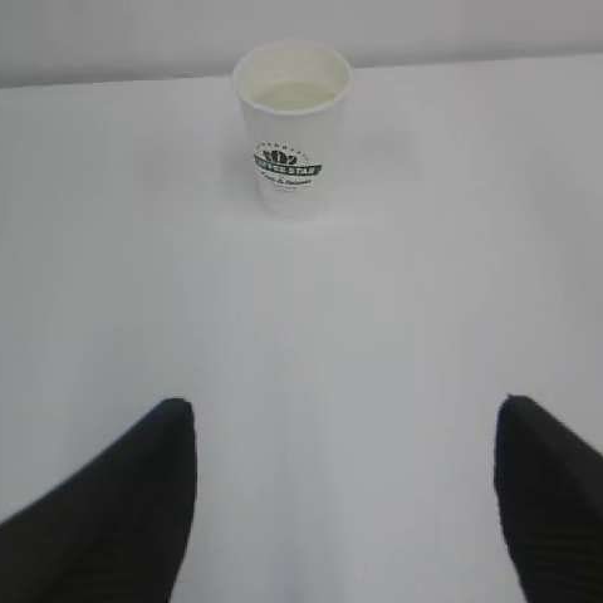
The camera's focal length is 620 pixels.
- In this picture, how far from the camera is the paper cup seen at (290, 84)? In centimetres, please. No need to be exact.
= 47
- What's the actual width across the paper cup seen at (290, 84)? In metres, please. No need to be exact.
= 0.07
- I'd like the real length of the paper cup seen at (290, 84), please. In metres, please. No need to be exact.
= 0.13
